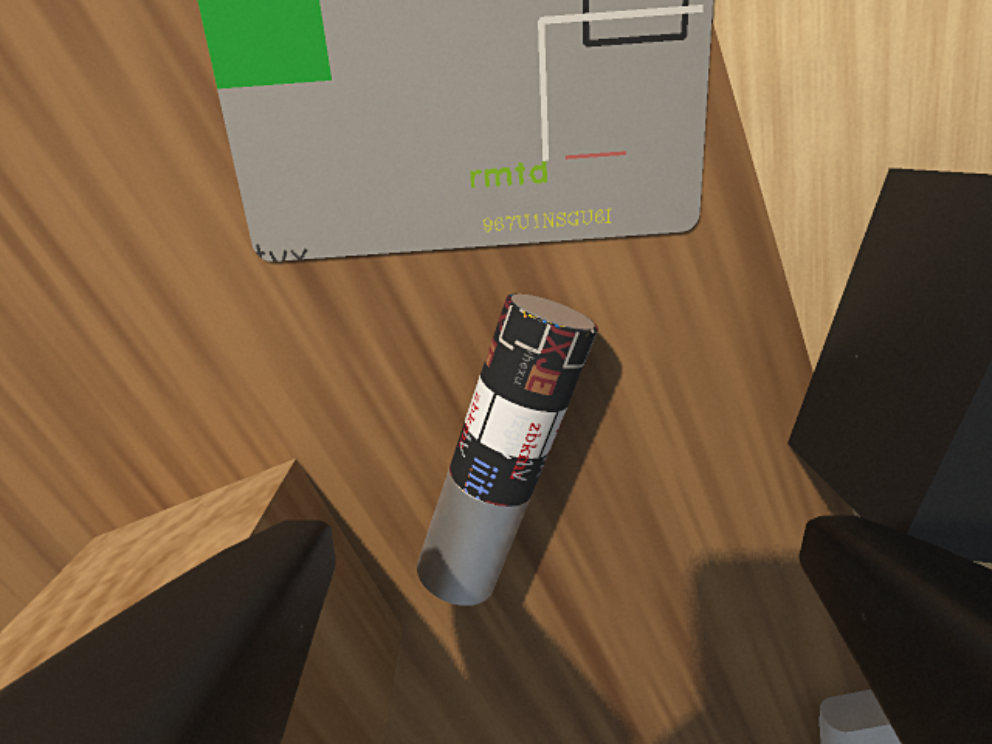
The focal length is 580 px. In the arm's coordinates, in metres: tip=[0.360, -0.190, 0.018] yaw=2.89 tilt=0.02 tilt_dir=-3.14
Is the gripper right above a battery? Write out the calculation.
Battery: pixel (502, 445)
Where the gripper would land: (548, 452)
Offset right in the image ~ -0.010 m
Offset up in the image ~ 0.006 m
Image right, in the arm's axes = (cos(yaw), sin(yaw)) = (cos(2.89), sin(2.89)) = (-0.969, 0.249)
Image up, in the arm's axes = (-sin(yaw), cos(yaw)) = (-0.249, -0.969)
Move = offset right * image right + offset up * image up = -0.010 * (-0.969, 0.249) + 0.006 * (-0.249, -0.969) = (0.008, -0.008) m
Goal = tip + move = (0.360, -0.190) + (0.008, -0.008) = (0.368, -0.198) m
Distance to move = sqrt(0.008**2 + (-0.008)**2) = 0.011 m
Lined up (within 0.02 m)? 0.011 < 0.02, so yes
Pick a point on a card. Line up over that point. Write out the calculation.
Card: pixel (461, 120)
Where the gripper would land: (548, 452)
Offset right in the image ~ -0.016 m
Offset up in the image ~ 0.063 m
Image right, in the arm's axes = (cos(yaw), sin(yaw)) = (cos(2.89), sin(2.89)) = (-0.969, 0.249)
Image up, in the arm's axes = (-sin(yaw), cos(yaw)) = (-0.249, -0.969)
Move = offset right * image right + offset up * image up = -0.016 * (-0.969, 0.249) + 0.063 * (-0.249, -0.969) = (0.000, -0.065) m
Goal = tip + move = (0.360, -0.190) + (0.000, -0.065) = (0.360, -0.255) m
Distance to move = sqrt(0.000**2 + (-0.065)**2) = 0.065 m
Already lined up (within 0.02 m)? 0.065 >= 0.02, so no
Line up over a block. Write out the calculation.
Block: pixel (912, 368)
Where the gripper would land: (548, 452)
Offset right in the image ~ 0.059 m
Offset up in the image ~ 0.022 m
Image right, in the arm's axes = (cos(yaw), sin(yaw)) = (cos(2.89), sin(2.89)) = (-0.969, 0.249)
Image up, in the arm's axes = (-sin(yaw), cos(yaw)) = (-0.249, -0.969)
Move = offset right * image right + offset up * image up = 0.059 * (-0.969, 0.249) + 0.022 * (-0.249, -0.969) = (-0.063, -0.007) m
Goal = tip + move = (0.360, -0.190) + (-0.063, -0.007) = (0.297, -0.197) m
Distance to move = sqrt((-0.063)**2 + (-0.007)**2) = 0.063 m
Already lined up (within 0.02 m)? 0.063 >= 0.02, so no
